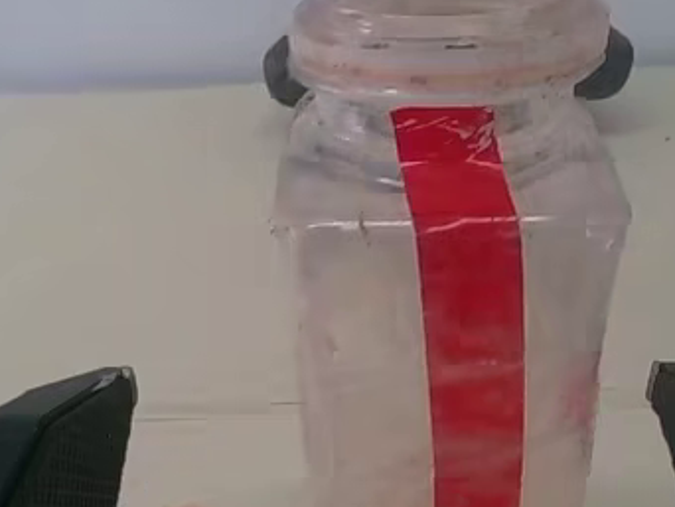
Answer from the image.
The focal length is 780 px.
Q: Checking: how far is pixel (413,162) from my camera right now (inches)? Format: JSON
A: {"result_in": 3.8}
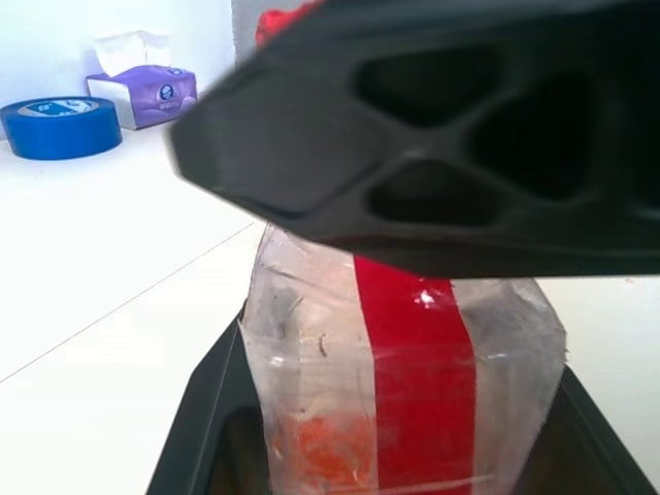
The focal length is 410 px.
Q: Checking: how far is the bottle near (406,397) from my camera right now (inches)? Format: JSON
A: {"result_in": 2.3}
